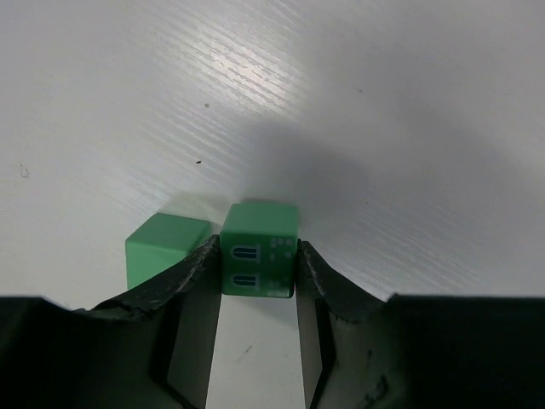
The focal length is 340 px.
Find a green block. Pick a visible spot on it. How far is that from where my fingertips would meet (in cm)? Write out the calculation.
Where the fingertips would meet: pixel (258, 245), depth ~ 14.9 cm
Green block: pixel (167, 238), depth ~ 14.8 cm
Forward = object depth - fingertip depth = 14.8 - 14.9 = -0.1 cm
Right of the fingertips ~ -4.1 cm
Down from the fingertips ~ -0.3 cm
Straight-line distance = sqrt(forward**2 + right**2 + down**2) = sqrt((-0.1)**2 + (-4.1)**2 + (-0.3)**2) = 4.1 cm
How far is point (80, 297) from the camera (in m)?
0.195
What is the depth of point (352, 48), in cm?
13.1
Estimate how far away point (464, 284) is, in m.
0.160
